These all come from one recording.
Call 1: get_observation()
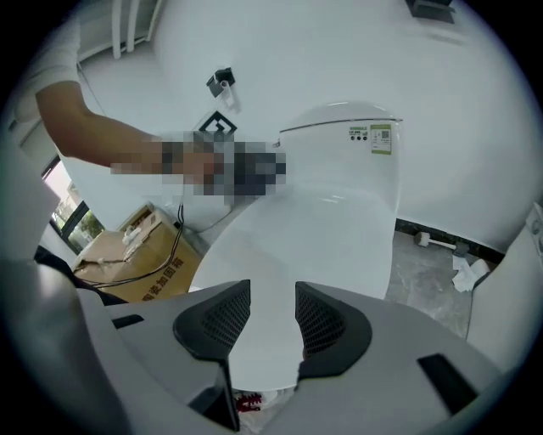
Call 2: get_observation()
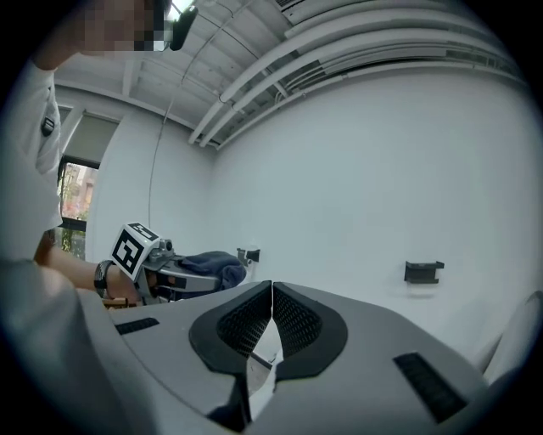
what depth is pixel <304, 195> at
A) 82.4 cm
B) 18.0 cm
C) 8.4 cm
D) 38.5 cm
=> A
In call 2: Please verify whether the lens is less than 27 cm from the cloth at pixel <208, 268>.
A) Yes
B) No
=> A
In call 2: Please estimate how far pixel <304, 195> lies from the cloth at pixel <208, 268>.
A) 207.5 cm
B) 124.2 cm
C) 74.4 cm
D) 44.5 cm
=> C
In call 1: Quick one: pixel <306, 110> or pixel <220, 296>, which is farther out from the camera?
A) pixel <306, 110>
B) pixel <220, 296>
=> A
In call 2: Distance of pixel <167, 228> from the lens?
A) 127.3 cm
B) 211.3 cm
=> A
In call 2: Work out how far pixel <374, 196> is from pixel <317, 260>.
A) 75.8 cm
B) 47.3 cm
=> B
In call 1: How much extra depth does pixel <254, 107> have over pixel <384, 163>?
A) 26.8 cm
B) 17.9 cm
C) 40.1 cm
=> C
